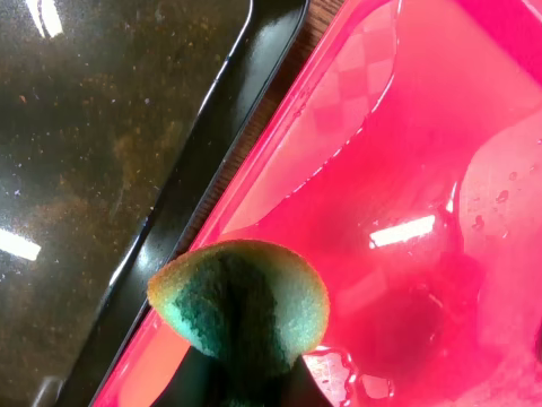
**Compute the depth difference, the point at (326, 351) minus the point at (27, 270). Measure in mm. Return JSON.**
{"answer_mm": 62}

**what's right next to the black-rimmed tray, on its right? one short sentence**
The pinkish-red tray is right next to it.

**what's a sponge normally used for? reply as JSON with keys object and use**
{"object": "sponge", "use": "wiping and cleaning surfaces or dishes"}

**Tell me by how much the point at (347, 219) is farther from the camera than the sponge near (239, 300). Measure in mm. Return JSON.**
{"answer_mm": 112}

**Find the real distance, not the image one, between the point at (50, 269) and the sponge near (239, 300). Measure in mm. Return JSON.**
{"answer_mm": 127}

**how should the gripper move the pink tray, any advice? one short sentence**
Keep it level and grip it by the rim, since there's liquid in it that could spill.

